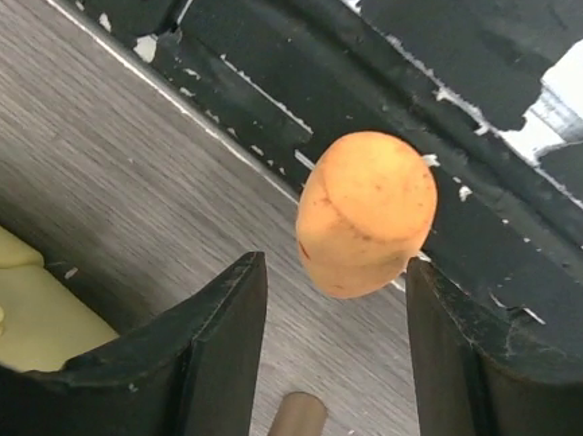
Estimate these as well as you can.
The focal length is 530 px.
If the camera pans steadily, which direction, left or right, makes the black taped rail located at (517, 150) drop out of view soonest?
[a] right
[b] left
[b] left
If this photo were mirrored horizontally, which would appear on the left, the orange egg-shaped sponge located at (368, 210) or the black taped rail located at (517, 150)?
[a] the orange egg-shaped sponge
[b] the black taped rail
[b] the black taped rail
